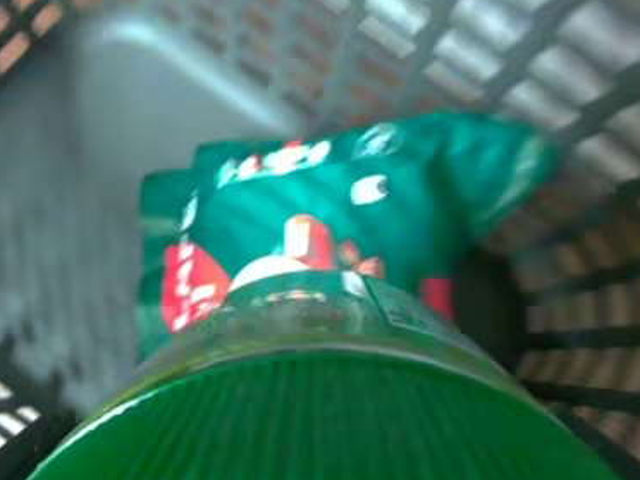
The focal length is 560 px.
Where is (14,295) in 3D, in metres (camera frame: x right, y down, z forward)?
(-0.183, 0.033, 0.332)

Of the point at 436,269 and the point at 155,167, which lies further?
the point at 155,167

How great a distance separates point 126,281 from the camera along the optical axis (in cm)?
33.9

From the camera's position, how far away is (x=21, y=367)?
1.052 feet

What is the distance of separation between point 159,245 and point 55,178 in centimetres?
8.3

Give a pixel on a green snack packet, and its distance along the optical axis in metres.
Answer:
(326, 190), 0.242 metres

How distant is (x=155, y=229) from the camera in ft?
1.116

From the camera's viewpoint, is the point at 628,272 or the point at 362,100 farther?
the point at 362,100

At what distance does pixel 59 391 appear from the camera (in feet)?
1.048

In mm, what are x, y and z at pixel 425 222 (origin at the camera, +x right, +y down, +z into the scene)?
(44, -7, 230)

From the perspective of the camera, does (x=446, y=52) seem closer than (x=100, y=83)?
Yes

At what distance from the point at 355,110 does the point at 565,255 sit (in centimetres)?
13.4

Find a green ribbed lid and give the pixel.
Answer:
[326, 448]

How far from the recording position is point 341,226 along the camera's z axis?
0.237 metres

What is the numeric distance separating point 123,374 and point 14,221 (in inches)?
4.63

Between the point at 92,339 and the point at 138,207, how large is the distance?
85 mm

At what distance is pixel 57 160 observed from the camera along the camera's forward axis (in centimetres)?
35.4

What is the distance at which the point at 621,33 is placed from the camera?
0.181 meters

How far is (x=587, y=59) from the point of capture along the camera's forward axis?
0.195 m
